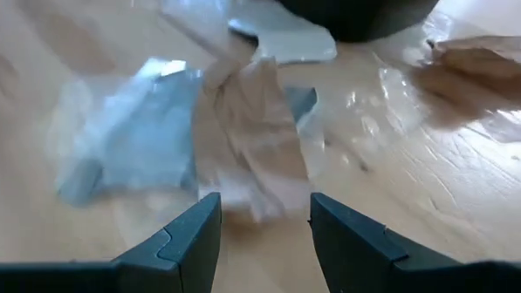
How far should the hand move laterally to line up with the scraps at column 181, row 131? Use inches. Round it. Left: 2 inches
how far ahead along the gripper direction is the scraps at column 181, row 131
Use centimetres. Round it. 8 centimetres
